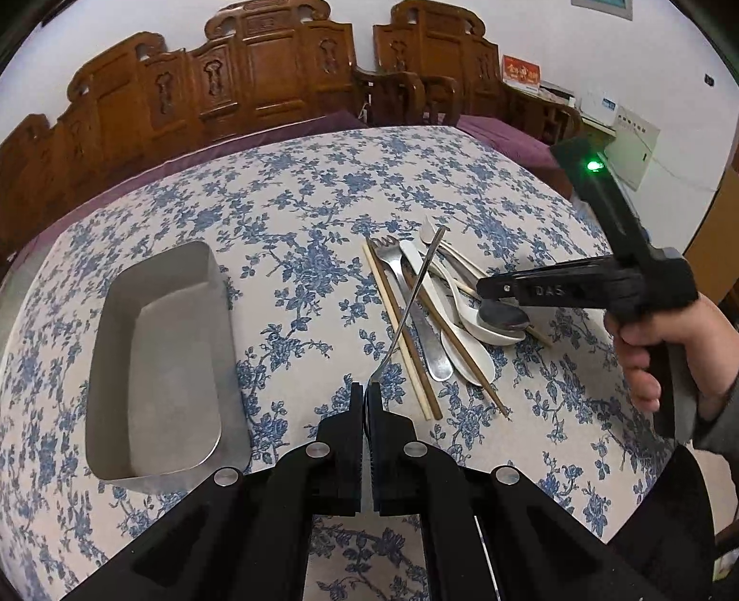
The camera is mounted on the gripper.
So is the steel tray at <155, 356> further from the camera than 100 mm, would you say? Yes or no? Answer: yes
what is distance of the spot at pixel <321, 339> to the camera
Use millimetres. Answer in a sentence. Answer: The estimated depth of the spot at pixel <321, 339> from the camera is 240 mm.
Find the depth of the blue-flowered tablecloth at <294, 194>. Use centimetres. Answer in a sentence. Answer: Measured from the camera, the blue-flowered tablecloth at <294, 194> is 39.7 cm away.
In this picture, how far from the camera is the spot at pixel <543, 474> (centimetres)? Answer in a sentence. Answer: The spot at pixel <543, 474> is at a depth of 16.1 cm.
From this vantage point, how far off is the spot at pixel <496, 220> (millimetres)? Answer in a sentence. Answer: From the viewpoint of this photo, the spot at pixel <496, 220> is 365 mm away.
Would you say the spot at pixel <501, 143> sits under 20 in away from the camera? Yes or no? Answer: no
